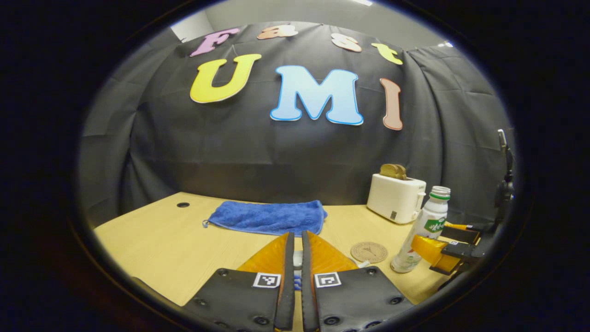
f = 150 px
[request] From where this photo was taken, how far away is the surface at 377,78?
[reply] The camera is separated from the surface at 377,78 by 54.9 cm.
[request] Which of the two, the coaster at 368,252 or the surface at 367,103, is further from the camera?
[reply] Between the surface at 367,103 and the coaster at 368,252, the one that lies farther from the camera is the surface at 367,103.
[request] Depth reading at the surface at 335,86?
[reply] In camera coordinates, the surface at 335,86 has a depth of 55.8 cm.
